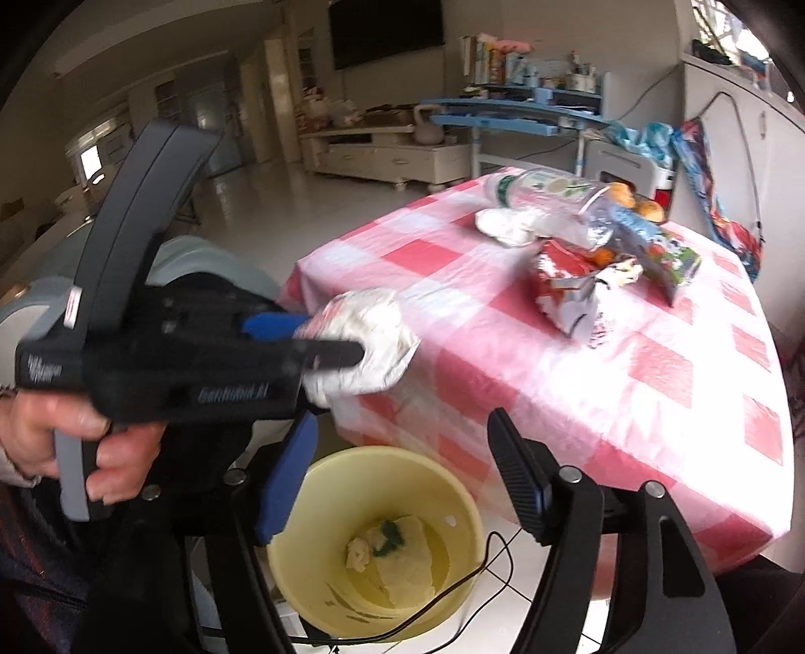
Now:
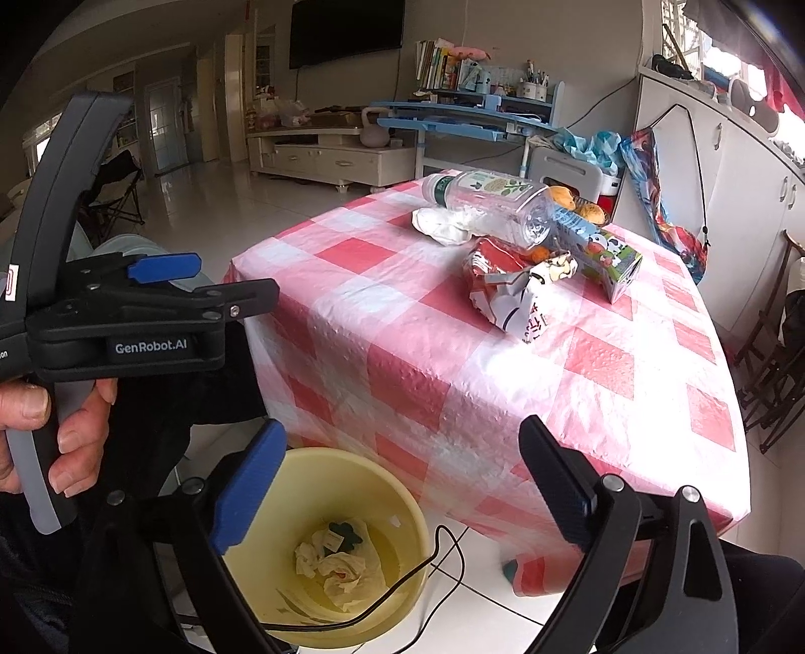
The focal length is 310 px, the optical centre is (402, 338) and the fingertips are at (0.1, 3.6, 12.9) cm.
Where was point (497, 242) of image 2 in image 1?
[562, 244]
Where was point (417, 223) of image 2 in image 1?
[481, 224]
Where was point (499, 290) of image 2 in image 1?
[566, 296]
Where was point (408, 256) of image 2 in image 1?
[474, 258]
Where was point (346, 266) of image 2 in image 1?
[412, 269]
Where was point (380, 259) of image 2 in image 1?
[446, 262]
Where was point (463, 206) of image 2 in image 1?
[525, 206]
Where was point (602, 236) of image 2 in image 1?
[664, 237]
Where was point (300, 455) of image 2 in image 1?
[361, 453]
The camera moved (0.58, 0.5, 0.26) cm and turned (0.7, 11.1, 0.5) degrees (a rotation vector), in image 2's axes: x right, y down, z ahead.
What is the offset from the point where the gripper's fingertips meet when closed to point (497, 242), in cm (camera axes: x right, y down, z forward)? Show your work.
Same point in image 1: (562, 244)
Lens distortion: too large to triangulate
Depth ≈ 26.7 cm
Right of the camera ≈ 8.9 cm
Down from the camera ≈ -8.9 cm
From the fingertips = (right, down, depth) - fingertips = (8.9, -8.9, 26.7) - (0.1, 3.6, 12.9) = (8.8, -12.5, 13.8) cm
Between the fingers? no
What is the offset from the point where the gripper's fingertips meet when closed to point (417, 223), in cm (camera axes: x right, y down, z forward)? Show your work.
Same point in image 1: (481, 224)
Lens distortion: small
Without the rotation = (481, 224) rotated by (-0.7, -11.1, -0.5) degrees = (418, 231)
Parallax in y = 231 - 223 = 8 px, too small to triangulate
Depth ≈ 29.7 cm
Right of the camera ≈ 1.6 cm
Down from the camera ≈ -11.6 cm
From the fingertips = (right, down, depth) - fingertips = (1.6, -11.6, 29.7) - (0.1, 3.6, 12.9) = (1.5, -15.2, 16.8) cm
Between the fingers? no
